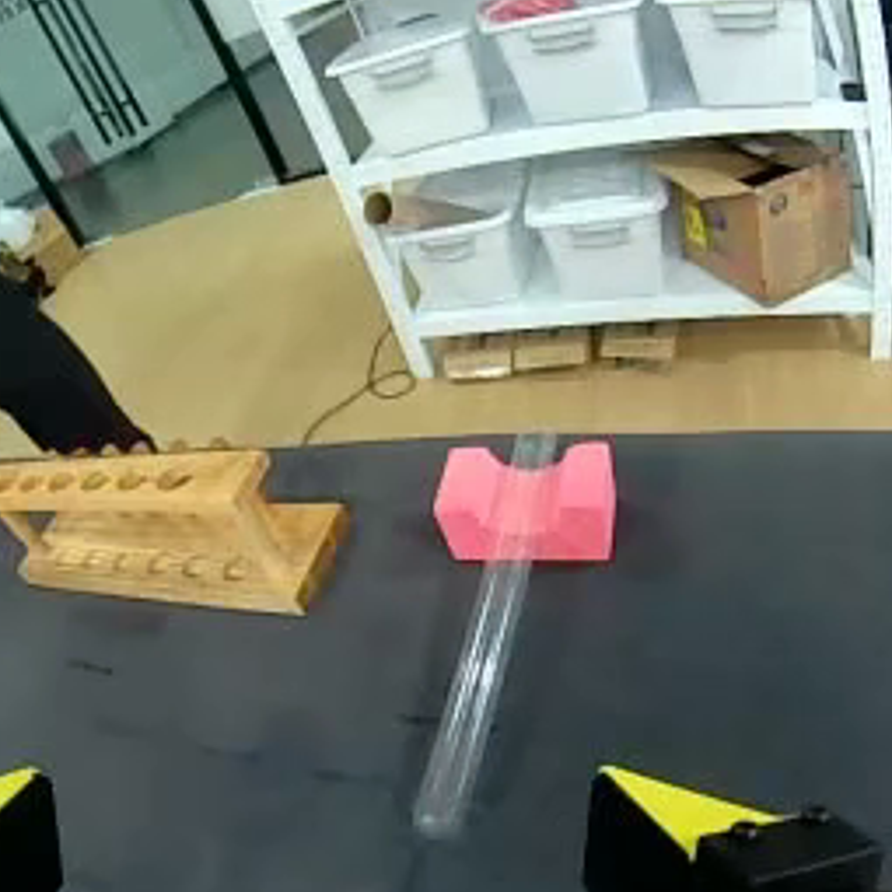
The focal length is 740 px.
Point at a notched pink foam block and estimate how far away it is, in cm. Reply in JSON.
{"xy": [575, 512], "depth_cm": 32.0}
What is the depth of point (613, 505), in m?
0.36
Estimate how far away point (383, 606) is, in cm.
36.7
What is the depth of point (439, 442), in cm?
44.2
